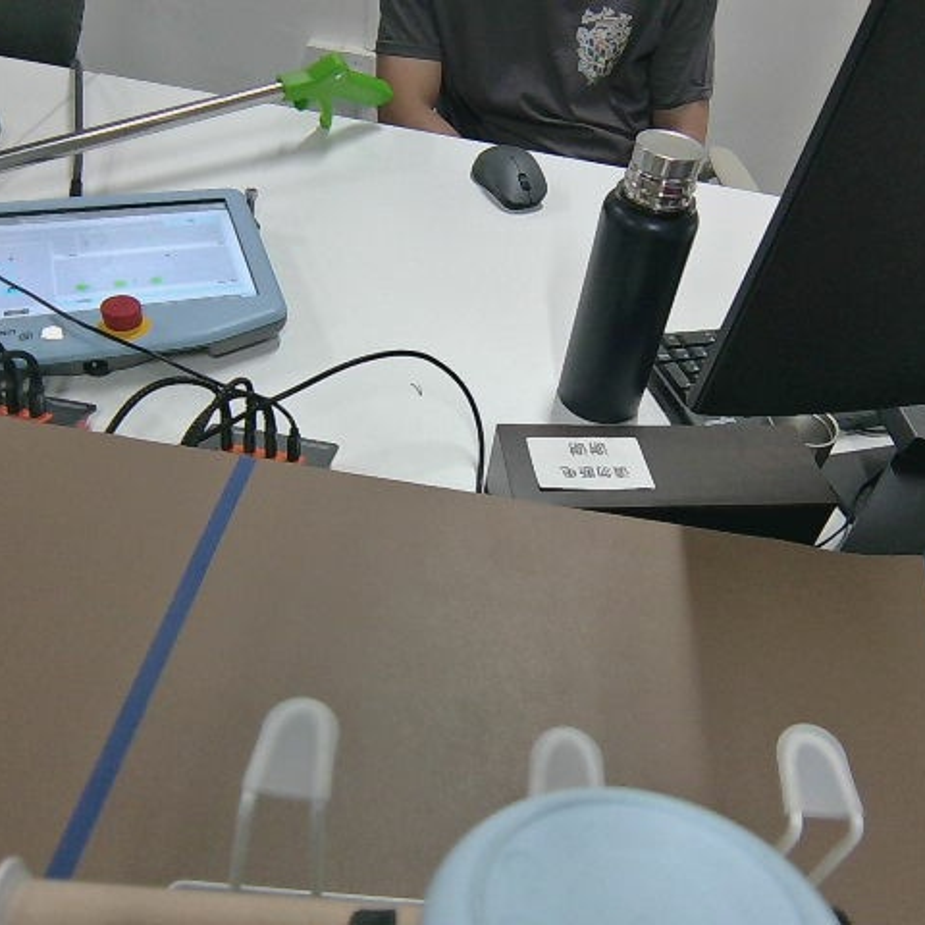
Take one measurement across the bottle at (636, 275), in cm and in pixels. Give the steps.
Physical size ≈ 6.8 cm
Edge pixels: (587, 262), (676, 287)
Size in the image = sqrt((676 - 587)^2 + (287 - 262)^2) = 92 px
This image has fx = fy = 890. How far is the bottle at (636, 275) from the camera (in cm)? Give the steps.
Distance = focal length * physical size / size in the image = 890 * 6.8 / 92 = 65.8 cm
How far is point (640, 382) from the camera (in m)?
0.717
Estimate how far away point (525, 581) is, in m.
0.470
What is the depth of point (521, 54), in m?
1.229
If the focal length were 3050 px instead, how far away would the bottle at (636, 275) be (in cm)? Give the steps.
Distance = focal length * physical size / size in the image = 3050 * 6.8 / 92 = 225.4 cm
